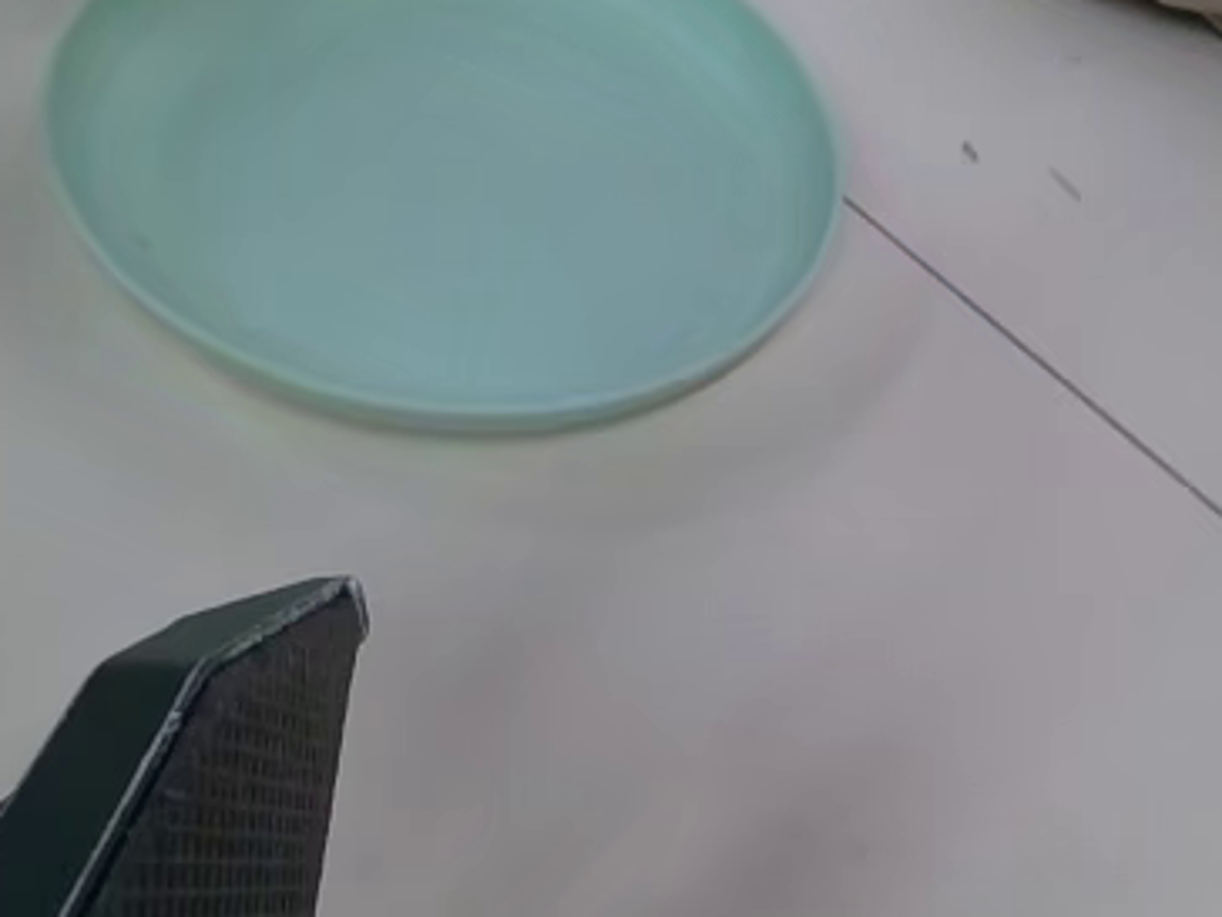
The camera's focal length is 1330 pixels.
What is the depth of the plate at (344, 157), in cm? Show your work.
Physical size ≈ 20.1 cm
Endpoints: (52, 157), (837, 157)
Size in the image = 837 − 52 = 785 px
Distance from the camera = focal length × physical size / size in the image = 1330 × 20.1 / 785 = 34.1 cm
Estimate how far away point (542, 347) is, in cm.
31.9
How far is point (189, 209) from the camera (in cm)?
32.1
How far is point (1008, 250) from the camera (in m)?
0.385
